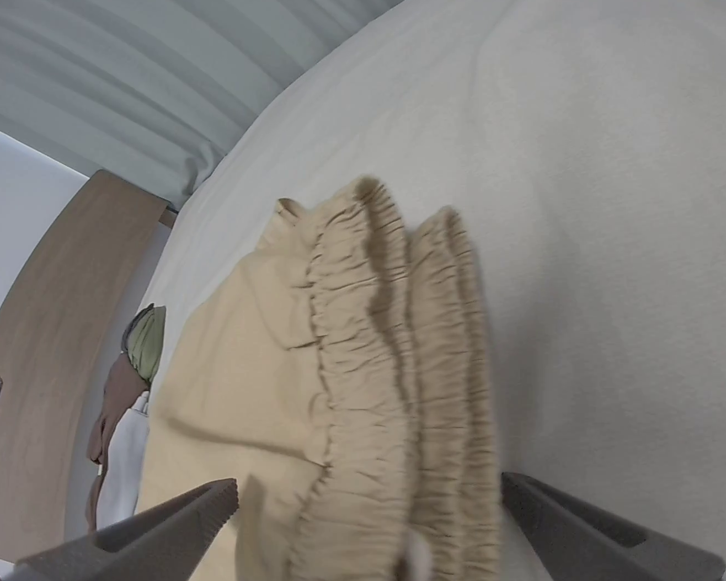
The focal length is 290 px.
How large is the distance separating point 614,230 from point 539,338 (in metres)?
0.04

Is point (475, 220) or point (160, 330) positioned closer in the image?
point (475, 220)

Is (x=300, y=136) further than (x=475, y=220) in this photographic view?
Yes

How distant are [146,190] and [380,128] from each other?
4.554ft

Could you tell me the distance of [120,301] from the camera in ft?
2.90

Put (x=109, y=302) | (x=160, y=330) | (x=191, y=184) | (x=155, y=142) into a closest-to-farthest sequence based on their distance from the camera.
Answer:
(x=160, y=330)
(x=109, y=302)
(x=155, y=142)
(x=191, y=184)

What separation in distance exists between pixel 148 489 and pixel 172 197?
1391mm

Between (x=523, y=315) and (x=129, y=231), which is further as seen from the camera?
(x=129, y=231)

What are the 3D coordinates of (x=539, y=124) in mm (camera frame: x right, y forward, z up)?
(80, 113, 80)

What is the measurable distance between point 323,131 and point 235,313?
0.827ft

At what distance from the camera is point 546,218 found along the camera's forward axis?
0.307 feet

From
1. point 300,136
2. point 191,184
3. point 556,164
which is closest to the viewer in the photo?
point 556,164

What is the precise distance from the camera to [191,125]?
1.01 metres

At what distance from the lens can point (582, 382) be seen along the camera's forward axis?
0.211 feet

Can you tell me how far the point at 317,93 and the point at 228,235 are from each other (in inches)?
12.75

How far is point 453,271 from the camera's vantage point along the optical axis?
92 mm

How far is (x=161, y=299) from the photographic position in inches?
23.51

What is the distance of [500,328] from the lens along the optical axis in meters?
0.09

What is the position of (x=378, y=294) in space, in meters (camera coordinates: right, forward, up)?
(0.005, 0.089, -0.001)

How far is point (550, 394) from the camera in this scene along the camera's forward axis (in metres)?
0.07

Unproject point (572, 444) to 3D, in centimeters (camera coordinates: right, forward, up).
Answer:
(5.7, 5.9, -3.9)

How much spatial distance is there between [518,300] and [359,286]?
0.173 feet

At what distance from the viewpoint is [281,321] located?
0.414 feet
